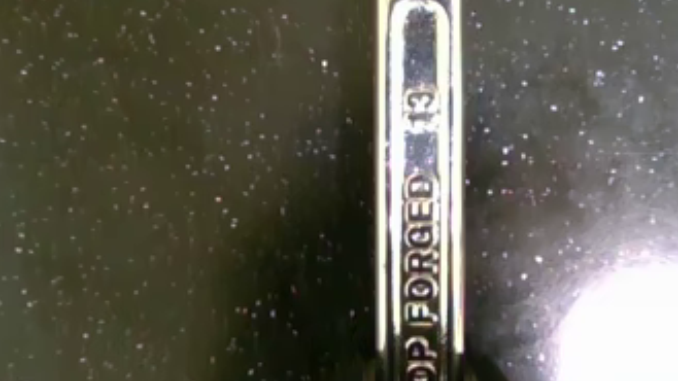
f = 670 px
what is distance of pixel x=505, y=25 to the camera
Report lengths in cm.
10.0
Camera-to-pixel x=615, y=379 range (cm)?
9.8
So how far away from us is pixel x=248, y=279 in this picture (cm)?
10.2
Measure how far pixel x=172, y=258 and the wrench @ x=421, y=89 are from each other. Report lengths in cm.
4.5
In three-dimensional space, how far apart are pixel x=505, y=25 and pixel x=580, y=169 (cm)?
2.5
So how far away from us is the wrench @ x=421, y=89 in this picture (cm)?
9.3
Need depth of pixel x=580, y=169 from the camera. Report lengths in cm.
9.8
